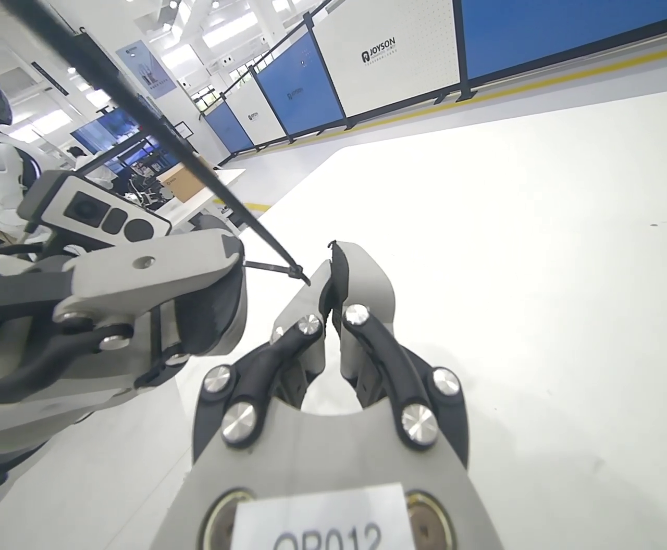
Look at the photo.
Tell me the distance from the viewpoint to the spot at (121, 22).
approx. 302.1 cm
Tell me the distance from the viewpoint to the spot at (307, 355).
approx. 8.1 cm
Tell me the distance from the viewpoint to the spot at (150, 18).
approx. 381.3 cm
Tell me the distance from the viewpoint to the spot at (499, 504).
approx. 12.1 cm
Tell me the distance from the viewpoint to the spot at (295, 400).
approx. 8.0 cm
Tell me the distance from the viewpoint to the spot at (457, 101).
approx. 197.1 cm
